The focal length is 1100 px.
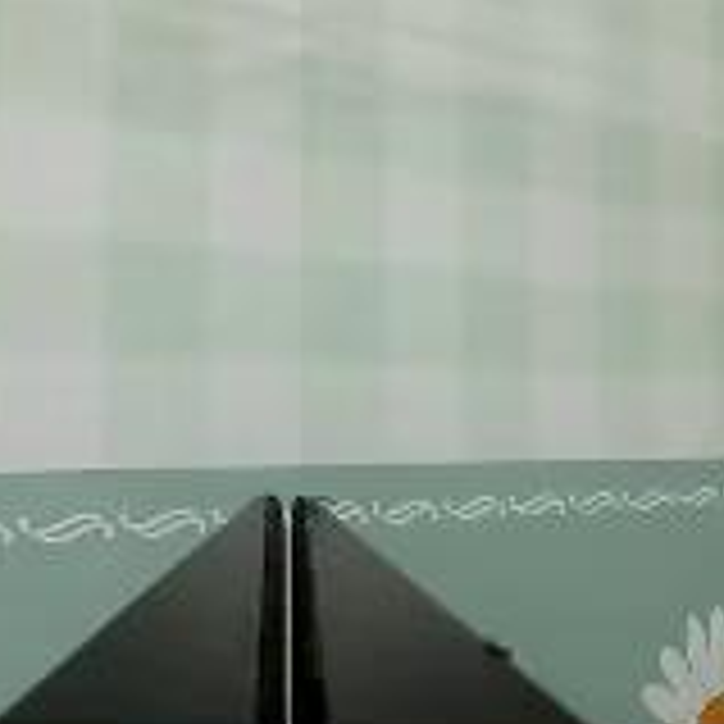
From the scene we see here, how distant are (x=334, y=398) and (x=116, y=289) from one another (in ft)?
0.313

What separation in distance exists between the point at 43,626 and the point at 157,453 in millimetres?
68

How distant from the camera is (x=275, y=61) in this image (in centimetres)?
40.8

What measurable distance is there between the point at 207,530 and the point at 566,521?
0.573ft

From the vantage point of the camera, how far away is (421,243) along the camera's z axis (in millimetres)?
442

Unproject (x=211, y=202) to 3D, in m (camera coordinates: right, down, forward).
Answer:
(-0.054, -0.057, 0.389)

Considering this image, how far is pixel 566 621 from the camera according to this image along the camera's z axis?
478mm

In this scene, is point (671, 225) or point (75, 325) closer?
point (75, 325)

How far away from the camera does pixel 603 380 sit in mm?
497

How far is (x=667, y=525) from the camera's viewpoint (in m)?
0.517

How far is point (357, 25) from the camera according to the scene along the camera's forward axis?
0.431 m

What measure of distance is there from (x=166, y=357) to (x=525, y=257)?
0.572ft

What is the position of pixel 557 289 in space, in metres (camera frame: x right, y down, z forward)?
(0.085, -0.032, 0.483)

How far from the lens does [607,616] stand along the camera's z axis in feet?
1.613

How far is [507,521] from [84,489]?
187mm

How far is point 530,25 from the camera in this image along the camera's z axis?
48.3 centimetres

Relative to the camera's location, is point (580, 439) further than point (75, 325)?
Yes

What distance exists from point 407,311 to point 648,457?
0.151m

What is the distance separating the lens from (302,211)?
41.1 cm

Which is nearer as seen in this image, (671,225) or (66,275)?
(66,275)

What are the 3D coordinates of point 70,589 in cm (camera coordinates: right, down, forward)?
(-9.5, 7.4, 35.2)
